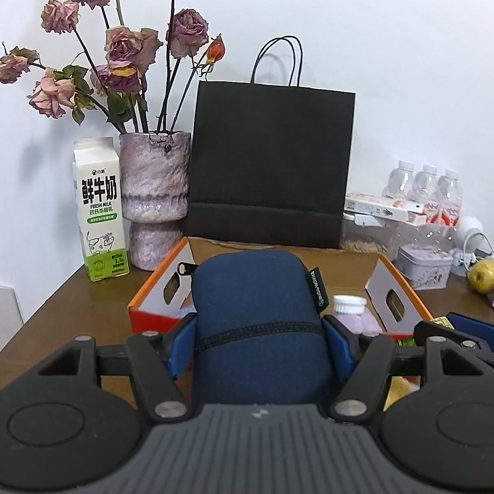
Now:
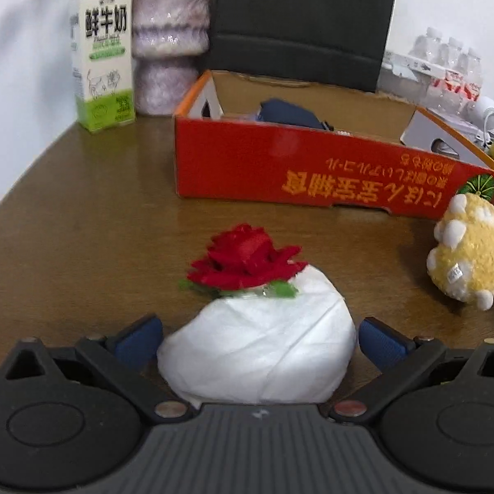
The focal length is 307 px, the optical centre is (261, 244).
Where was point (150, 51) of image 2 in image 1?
[137, 217]
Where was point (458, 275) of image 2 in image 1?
hidden
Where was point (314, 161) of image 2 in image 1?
hidden
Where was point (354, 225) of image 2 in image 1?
hidden
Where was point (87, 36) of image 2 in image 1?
[85, 203]
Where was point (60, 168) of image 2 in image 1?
[63, 314]
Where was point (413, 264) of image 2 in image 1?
hidden
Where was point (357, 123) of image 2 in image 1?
hidden
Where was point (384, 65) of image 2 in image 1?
[347, 217]
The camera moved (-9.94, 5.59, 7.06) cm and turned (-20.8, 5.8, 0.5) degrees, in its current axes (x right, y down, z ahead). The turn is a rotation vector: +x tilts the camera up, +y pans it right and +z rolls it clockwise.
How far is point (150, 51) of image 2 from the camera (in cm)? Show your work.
In image 1: (137, 217)
Lens distortion: too large to triangulate
Estimated depth ≈ 33.2 cm
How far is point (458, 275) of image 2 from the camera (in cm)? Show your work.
In image 1: hidden, so can't triangulate
Estimated depth ≈ 16.8 cm
